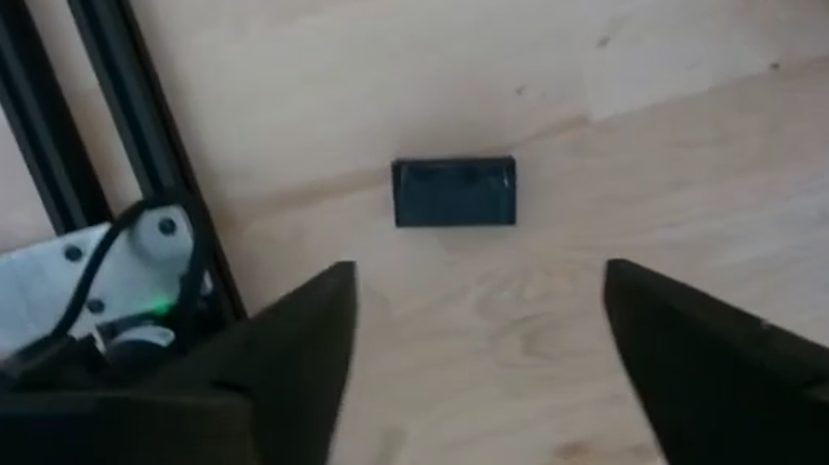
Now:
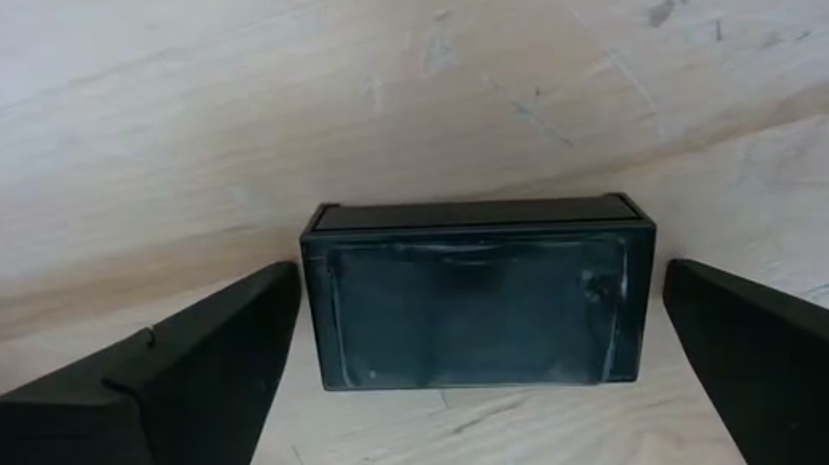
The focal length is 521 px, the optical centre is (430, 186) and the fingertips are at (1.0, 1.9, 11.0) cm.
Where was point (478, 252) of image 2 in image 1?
[455, 168]
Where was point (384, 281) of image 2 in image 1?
[420, 179]
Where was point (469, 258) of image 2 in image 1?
[451, 170]
